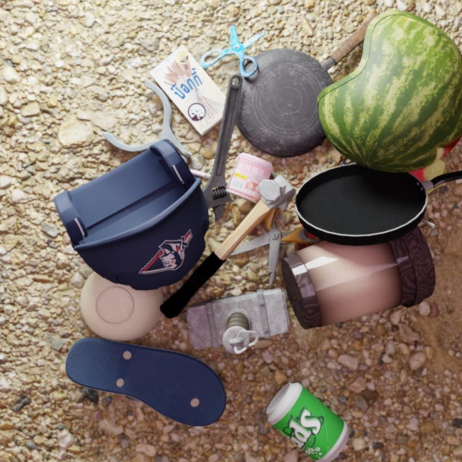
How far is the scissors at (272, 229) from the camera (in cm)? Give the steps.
Opposite edges: (276, 177), (268, 285)
Real span across the line of sight ~ 20.0 cm
Span in pixels = sqrt((276 - 268)**2 + (285 - 177)**2) = 108 px
Focal length ~ 610 px
Depth = focal length * real span / span in pixels = 610 * 20.0 / 108 = 113.0 cm
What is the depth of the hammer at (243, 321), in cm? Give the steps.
Opposite edges: (189, 335), (288, 313)
Real span across the line of sight ~ 16.3 cm
Span in pixels = sqrt((288 - 189)**2 + (335 - 313)**2) = 101 px
Depth = focal length * real span / span in pixels = 610 * 16.3 / 101 = 98.4 cm
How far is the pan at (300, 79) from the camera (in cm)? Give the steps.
Opposite edges: (370, 18), (252, 146)
Real span across the line of sight ~ 32.2 cm
Span in pixels = sqrt((370 - 252)**2 + (146 - 18)**2) = 174 px
Depth = focal length * real span / span in pixels = 610 * 32.2 / 174 = 112.9 cm
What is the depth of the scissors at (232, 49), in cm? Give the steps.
Opposite edges: (201, 56), (258, 68)
Real span across the line of sight ~ 10.6 cm
Span in pixels = sqrt((258 - 201)**2 + (68 - 56)**2) = 58 px
Depth = focal length * real span / span in pixels = 610 * 10.6 / 58 = 111.5 cm
